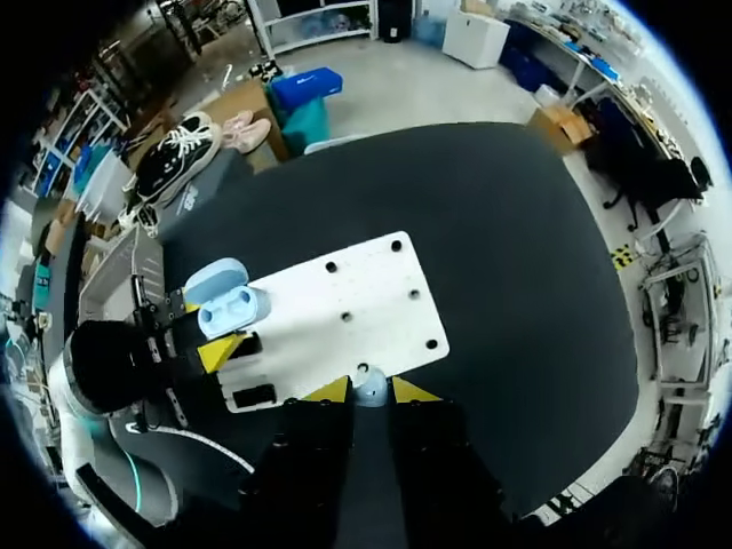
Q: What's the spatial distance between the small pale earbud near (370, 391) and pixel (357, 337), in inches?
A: approx. 6.1 in
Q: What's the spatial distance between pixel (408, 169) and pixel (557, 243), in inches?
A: approx. 10.1 in
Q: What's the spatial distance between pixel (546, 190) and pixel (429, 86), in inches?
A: approx. 69.5 in
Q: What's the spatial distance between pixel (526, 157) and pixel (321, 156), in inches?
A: approx. 14.1 in
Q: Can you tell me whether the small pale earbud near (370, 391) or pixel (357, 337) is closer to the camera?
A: the small pale earbud near (370, 391)
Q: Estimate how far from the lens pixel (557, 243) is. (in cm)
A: approx. 28.6 cm
